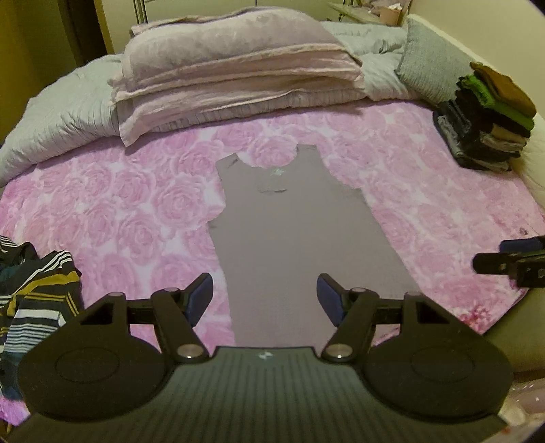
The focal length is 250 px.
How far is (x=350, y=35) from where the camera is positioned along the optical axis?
0.902 meters

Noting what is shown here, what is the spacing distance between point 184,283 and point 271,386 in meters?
0.429

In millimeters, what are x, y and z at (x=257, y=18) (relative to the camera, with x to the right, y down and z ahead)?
(-30, -575, 567)

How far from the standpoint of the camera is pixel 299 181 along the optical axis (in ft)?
1.900

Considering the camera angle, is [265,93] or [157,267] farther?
[265,93]

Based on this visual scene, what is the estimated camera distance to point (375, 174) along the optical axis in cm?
60.5

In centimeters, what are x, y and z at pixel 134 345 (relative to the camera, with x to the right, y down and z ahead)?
(-3.7, 3.6, 5.6)

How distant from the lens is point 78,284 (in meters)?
0.406

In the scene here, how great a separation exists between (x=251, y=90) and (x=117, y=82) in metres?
0.369

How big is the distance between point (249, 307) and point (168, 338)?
377 millimetres

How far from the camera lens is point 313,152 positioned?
2.084ft

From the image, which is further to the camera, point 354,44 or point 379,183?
point 354,44

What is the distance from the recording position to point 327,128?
27.33 inches

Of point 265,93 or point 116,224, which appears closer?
point 116,224

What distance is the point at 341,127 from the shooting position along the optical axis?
0.701m

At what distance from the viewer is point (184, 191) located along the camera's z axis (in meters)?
0.554

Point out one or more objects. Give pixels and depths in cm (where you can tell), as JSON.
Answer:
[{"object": "pink rose-patterned blanket", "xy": [129, 211], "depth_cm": 52.1}, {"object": "grey quilt", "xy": [58, 116]}, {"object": "grey knitted cushion", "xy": [429, 66], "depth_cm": 70.4}]

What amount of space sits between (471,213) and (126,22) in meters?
2.334
